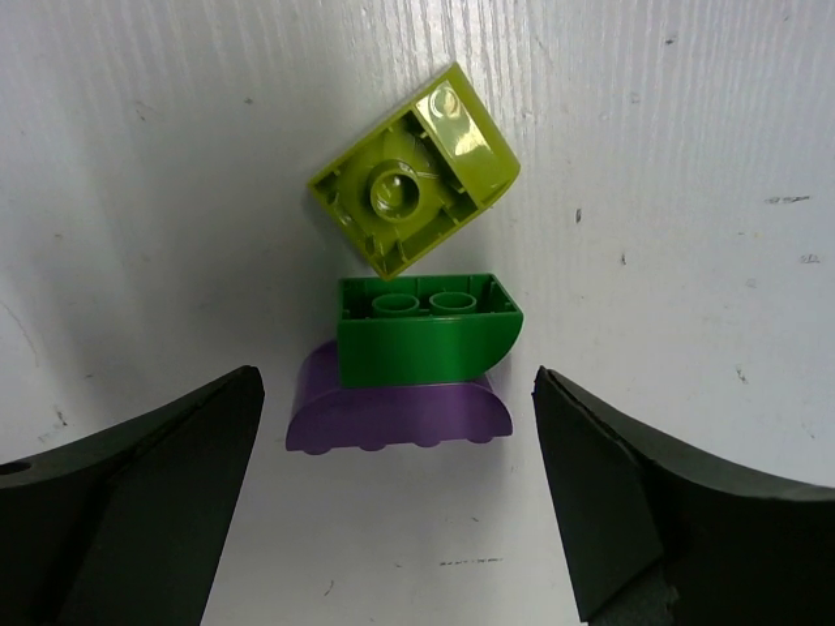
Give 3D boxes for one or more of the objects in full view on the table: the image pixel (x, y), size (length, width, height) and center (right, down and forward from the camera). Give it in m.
1. green toy block: [437, 163]; [0.044, 0.031, 0.023]; [0.000, -0.036, 0.131] m

